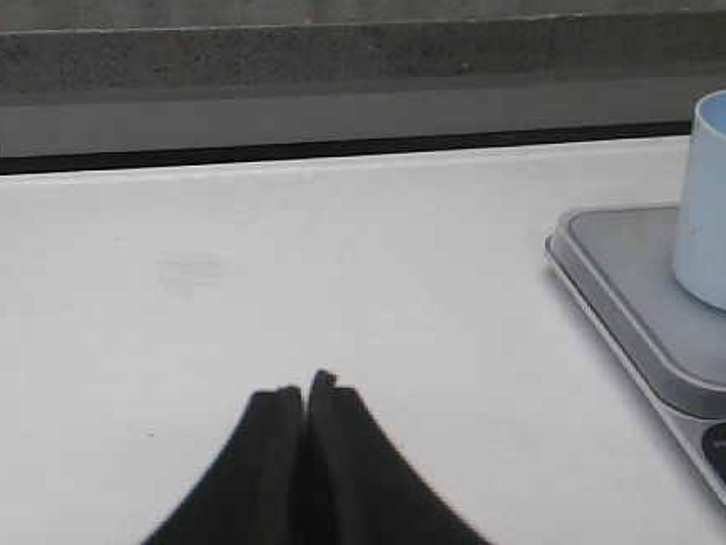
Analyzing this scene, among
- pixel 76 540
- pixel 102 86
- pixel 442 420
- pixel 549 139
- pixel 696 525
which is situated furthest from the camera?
pixel 549 139

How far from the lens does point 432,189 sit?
54.5 cm

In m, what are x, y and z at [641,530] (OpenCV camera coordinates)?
(0.105, 0.098, 0.326)

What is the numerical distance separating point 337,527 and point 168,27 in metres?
0.468

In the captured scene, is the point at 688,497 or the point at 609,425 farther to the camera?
the point at 609,425

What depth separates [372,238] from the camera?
49.2cm

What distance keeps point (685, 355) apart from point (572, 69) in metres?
0.291

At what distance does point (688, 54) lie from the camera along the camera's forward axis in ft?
1.941

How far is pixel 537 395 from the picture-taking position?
0.386 meters

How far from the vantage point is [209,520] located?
0.268ft

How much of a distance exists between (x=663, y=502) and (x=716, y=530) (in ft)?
0.067

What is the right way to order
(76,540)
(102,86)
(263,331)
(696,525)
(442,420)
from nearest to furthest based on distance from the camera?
(76,540), (696,525), (442,420), (263,331), (102,86)

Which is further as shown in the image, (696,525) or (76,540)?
(696,525)

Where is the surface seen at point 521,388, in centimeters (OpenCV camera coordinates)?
(7.3, 5.4, 38.9)

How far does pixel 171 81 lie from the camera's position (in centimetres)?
51.6

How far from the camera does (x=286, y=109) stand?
563 millimetres

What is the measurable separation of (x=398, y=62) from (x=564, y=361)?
0.240 m

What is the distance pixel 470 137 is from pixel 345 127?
0.095 metres

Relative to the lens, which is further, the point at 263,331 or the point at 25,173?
the point at 25,173

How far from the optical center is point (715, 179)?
35.4cm

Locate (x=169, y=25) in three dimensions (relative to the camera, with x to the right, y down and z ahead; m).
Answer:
(-0.120, -0.154, 0.501)

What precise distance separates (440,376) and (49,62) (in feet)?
1.008

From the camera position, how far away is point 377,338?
41.4 cm
